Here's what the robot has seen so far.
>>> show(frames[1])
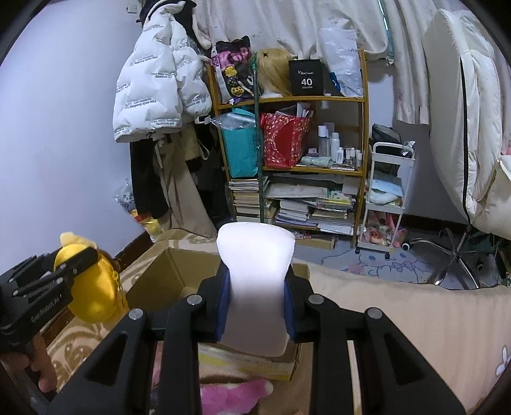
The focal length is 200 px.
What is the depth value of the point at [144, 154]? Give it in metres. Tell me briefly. Around 0.846 meters.
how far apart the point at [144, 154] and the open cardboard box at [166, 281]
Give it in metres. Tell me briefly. Looks like 0.776 meters.
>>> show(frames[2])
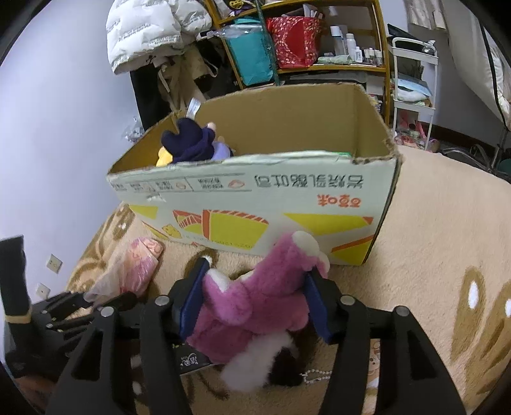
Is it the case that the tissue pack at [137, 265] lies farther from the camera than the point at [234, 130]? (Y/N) N
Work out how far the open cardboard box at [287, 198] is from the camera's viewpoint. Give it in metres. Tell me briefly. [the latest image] Roughly 0.110 meters.
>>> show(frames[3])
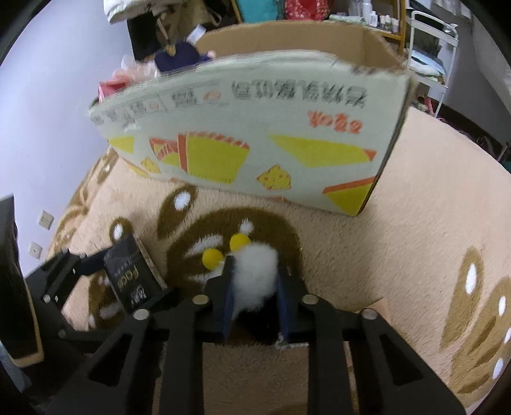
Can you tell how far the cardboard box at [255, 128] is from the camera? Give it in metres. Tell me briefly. About 0.094 meters from the camera.
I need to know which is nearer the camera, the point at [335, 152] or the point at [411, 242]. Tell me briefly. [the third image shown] the point at [335, 152]
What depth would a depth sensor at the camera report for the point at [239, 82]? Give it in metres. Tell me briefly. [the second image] Looks like 0.805 meters.
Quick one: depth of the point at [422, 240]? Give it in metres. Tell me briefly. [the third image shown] About 0.118 meters.
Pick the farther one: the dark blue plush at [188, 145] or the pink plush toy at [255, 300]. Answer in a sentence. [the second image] The dark blue plush is the farther one.
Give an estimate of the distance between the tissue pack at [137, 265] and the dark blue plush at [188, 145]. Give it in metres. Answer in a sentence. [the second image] I'd say 0.147 meters.
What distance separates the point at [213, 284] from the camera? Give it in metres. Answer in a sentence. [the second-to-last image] The point at [213, 284] sits about 0.100 meters away.
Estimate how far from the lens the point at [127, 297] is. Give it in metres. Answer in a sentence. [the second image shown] It's 0.160 meters away.
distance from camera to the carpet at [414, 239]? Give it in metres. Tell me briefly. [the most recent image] Somewhere near 0.120 meters.
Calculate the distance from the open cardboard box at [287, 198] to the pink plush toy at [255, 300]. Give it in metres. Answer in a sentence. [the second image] It comes to 0.060 meters.
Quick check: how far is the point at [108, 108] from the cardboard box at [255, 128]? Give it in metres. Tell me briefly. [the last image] Looks like 0.116 meters.
